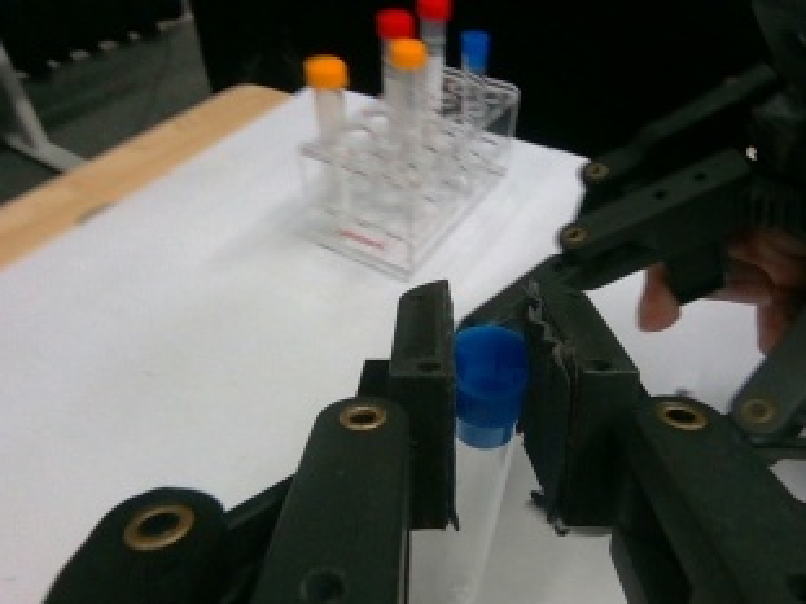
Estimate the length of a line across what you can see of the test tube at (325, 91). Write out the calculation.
Real span ≈ 4.6 cm
Endpoints: (325, 55), (325, 138)
Span in pixels = 138 - 55 = 83 px
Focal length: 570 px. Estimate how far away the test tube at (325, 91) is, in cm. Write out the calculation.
Distance from the camera = focal length · real span / span in pixels = 570 · 4.6 / 83 = 31.6 cm
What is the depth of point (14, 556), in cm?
23.5
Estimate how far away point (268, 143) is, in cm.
48.4
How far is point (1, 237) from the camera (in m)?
0.412
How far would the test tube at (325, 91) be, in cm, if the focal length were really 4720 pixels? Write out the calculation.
Distance from the camera = focal length · real span / span in pixels = 4720 · 4.6 / 83 = 261.6 cm
